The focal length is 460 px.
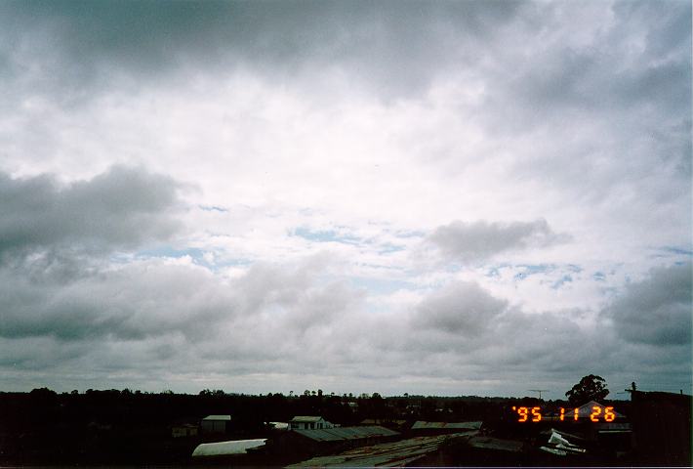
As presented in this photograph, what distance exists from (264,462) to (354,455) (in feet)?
79.7

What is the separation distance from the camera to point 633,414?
39.5 m

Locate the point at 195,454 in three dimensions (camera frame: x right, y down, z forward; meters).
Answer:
(-22.05, 32.19, 67.25)

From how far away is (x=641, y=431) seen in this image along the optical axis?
38.0m

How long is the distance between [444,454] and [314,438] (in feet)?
98.7

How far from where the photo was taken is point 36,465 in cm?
5816

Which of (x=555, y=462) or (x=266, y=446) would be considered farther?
(x=266, y=446)

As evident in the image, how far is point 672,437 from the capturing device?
35250 mm

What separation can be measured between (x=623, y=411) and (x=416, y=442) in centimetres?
3111

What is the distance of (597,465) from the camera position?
3416 cm

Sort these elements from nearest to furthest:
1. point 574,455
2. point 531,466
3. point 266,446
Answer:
point 531,466 → point 574,455 → point 266,446

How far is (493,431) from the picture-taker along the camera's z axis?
7156cm

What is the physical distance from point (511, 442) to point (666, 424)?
11683 mm

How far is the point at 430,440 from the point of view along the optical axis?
5666 cm

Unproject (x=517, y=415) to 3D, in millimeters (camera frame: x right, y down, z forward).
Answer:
(12618, 13337, 33875)

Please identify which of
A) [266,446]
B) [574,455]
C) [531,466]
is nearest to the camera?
[531,466]

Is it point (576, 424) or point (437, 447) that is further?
point (576, 424)

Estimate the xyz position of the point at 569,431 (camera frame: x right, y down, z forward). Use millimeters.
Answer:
(33493, 29535, 69062)

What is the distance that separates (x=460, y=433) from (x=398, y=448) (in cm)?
3415

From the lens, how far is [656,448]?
36.2 m

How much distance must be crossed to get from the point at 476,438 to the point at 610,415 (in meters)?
14.7

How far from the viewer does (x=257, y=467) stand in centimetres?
5719
